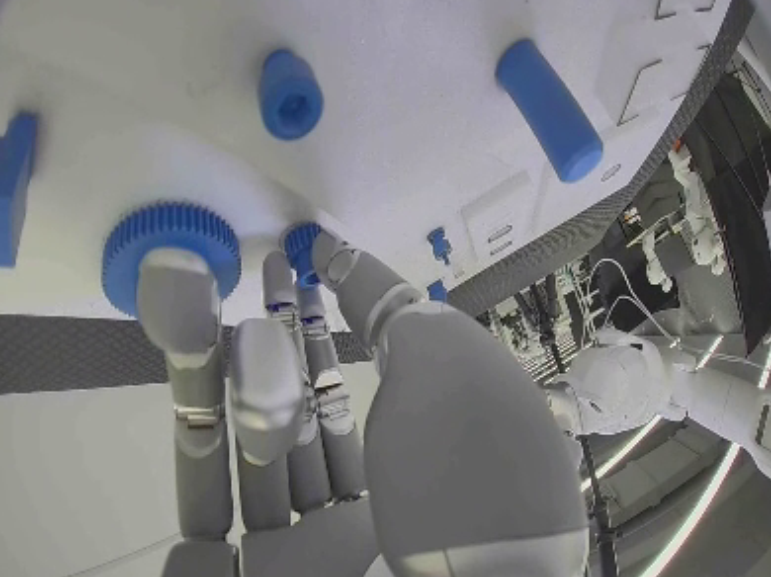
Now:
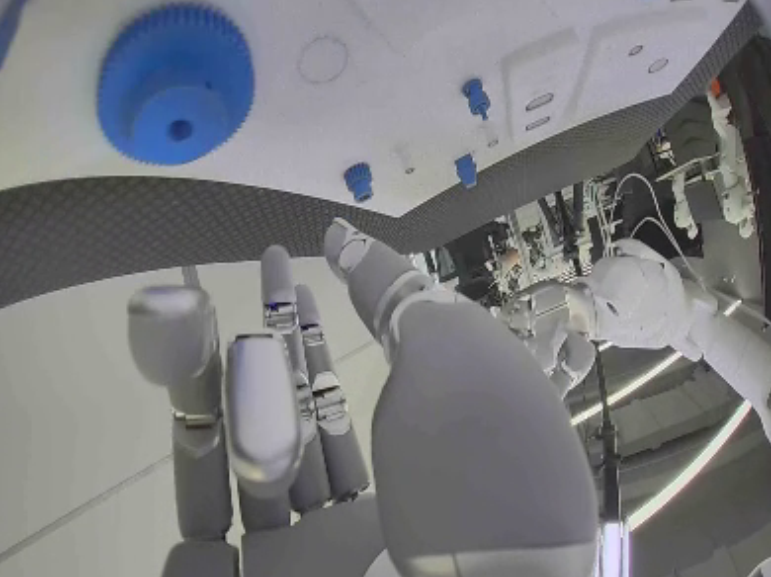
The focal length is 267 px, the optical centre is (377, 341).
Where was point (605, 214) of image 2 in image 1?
[582, 287]
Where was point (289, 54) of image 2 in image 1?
[270, 236]
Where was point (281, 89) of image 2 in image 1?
[264, 261]
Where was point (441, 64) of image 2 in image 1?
[406, 224]
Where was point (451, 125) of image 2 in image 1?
[420, 264]
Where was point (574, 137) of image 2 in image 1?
[538, 244]
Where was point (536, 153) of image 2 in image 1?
[504, 264]
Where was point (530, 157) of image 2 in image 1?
[499, 268]
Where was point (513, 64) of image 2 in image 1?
[471, 212]
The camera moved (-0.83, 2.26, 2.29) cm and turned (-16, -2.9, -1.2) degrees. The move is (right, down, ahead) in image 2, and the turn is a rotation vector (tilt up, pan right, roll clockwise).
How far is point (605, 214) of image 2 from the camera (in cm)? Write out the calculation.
In image 1: (582, 287)
Lens distortion: too large to triangulate
Depth by eye ~ 313.2 cm
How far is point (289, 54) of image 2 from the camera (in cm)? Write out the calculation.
In image 1: (270, 236)
Lens distortion: too large to triangulate
Depth by eye ~ 8.3 cm
